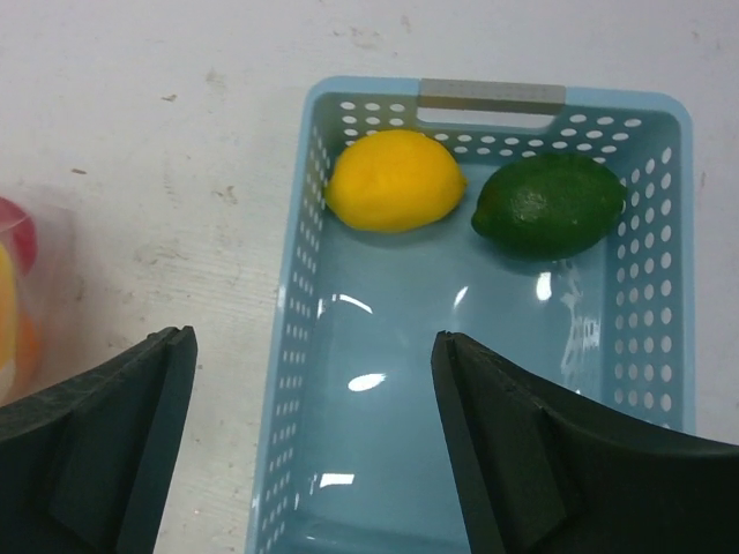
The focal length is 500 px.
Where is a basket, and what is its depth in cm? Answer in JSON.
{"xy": [586, 316], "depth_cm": 32.9}
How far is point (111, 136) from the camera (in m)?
0.395
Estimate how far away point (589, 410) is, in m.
0.086
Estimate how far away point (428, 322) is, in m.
0.341
